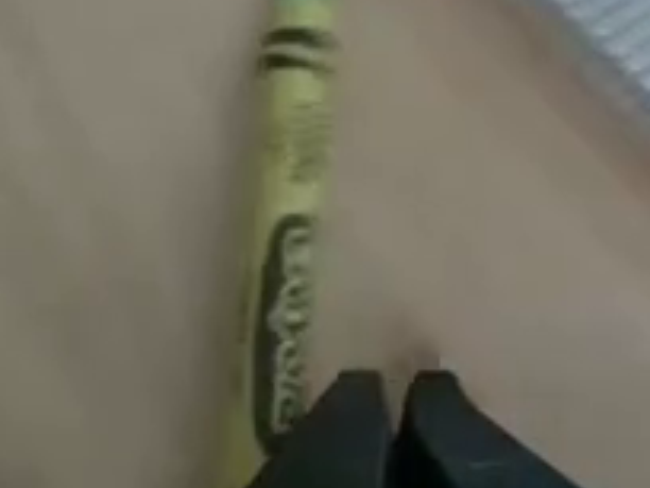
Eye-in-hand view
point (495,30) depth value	137mm.
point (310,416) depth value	94mm.
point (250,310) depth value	110mm.
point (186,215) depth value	120mm.
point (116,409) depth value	109mm.
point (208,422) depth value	109mm.
